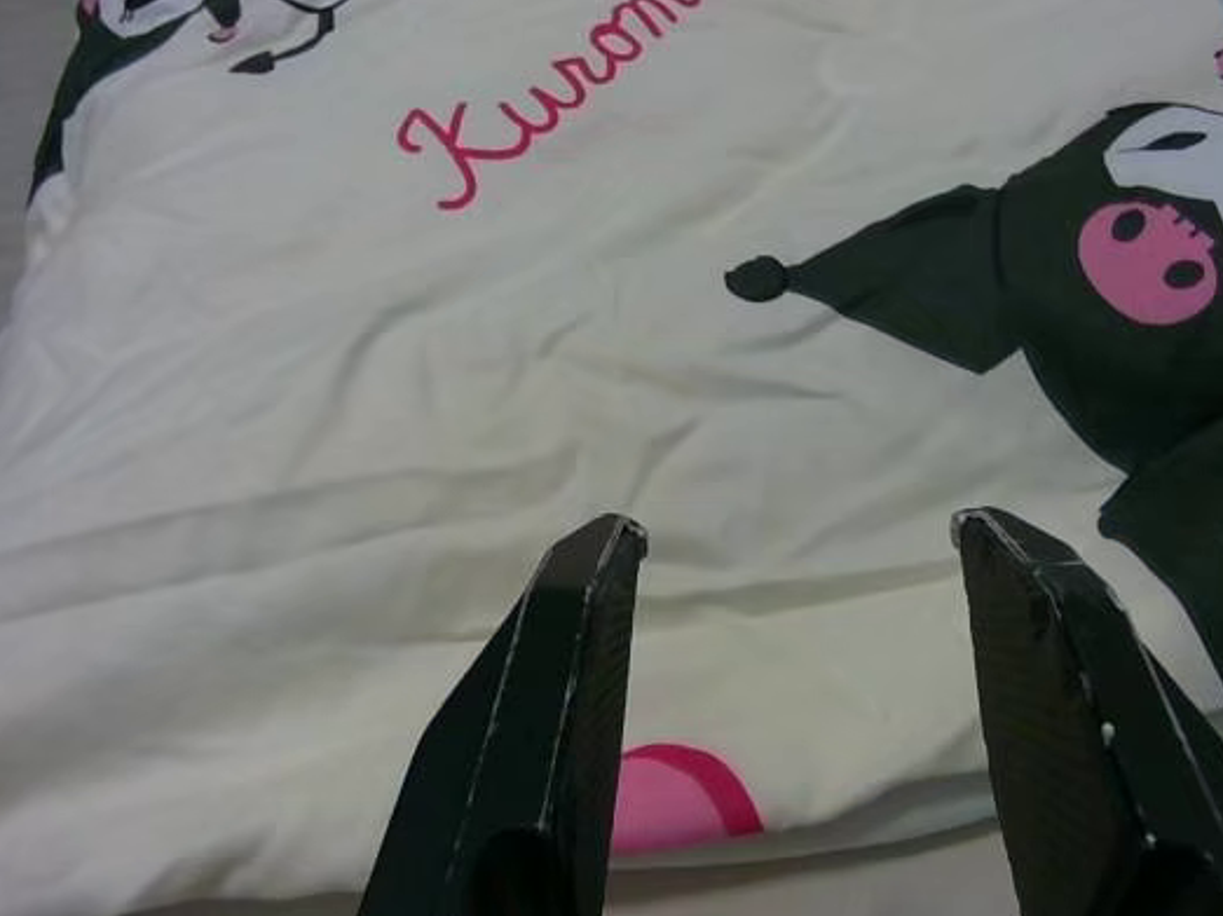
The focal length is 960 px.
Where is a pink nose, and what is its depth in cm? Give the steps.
Position in the image: (1144, 256)
Opposite edges: (1081, 263), (1214, 263)
Apparent size = 1214 - 1081 = 133 px
True size: about 3.6 cm
Distance = focal length * true size / apparent size = 960 * 3.6 / 133 = 26.0 cm
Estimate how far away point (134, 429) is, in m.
0.236
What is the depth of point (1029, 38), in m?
0.318
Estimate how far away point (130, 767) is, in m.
0.211
